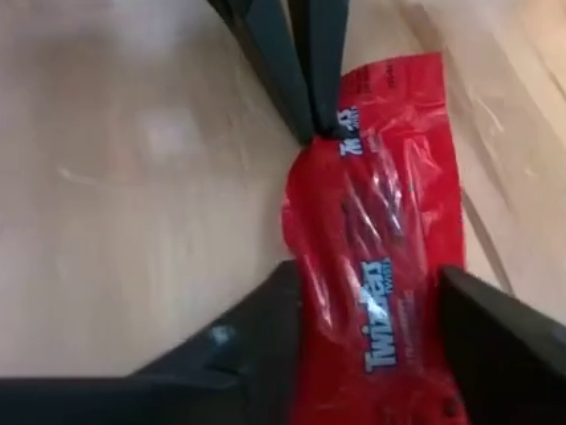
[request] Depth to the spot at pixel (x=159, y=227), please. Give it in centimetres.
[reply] 10.6cm
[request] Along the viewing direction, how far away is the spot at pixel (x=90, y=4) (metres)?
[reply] 0.137m
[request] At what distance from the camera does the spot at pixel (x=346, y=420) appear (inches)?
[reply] 3.3in
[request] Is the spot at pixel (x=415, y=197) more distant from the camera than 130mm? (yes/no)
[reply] No
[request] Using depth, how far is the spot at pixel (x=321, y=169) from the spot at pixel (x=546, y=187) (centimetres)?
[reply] 6.5cm
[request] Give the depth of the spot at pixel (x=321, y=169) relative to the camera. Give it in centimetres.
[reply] 10.5cm
